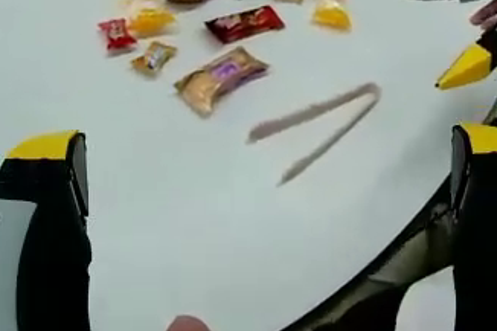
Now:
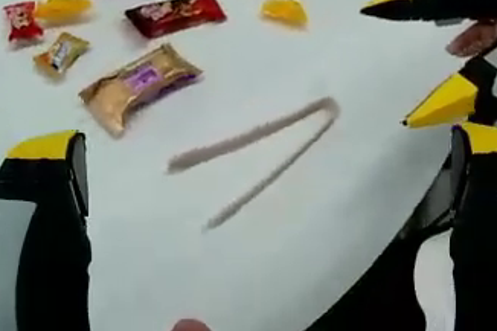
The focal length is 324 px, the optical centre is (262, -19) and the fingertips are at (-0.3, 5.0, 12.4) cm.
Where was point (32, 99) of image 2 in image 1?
[132, 92]
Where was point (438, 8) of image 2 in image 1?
out of view
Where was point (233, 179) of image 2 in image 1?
[299, 146]
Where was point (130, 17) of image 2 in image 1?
[208, 27]
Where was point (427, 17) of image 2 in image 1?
out of view
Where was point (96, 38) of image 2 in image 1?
[182, 45]
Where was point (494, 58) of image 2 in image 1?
out of view
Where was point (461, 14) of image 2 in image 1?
out of view
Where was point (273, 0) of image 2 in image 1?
[322, 9]
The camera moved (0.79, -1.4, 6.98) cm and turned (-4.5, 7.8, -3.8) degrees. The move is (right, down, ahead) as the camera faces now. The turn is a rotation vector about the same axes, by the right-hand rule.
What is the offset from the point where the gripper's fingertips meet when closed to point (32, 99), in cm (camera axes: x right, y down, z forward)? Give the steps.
Match in image 1: (132, 92)
Lens distortion: too large to triangulate
Estimated depth ≈ 17.1 cm
Right of the camera ≈ -15.9 cm
Down from the camera ≈ 8.2 cm
Offset = (right, down, depth) − fingertips = (-15.9, 8.2, 17.1) − (-0.3, 5.0, 12.4) = (-15.6, 3.2, 4.7) cm
If I closed now, would that point be between the fingertips? no
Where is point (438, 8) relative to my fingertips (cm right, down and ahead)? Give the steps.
Match in image 1: out of view, so can't triangulate
Estimated depth ≈ 25.2 cm
Right of the camera ≈ 15.3 cm
Down from the camera ≈ 2.3 cm
Offset = (right, down, depth) − fingertips = (15.3, 2.3, 25.2) − (-0.3, 5.0, 12.4) = (15.6, -2.7, 12.8) cm
If I closed now, would that point be between the fingertips? no
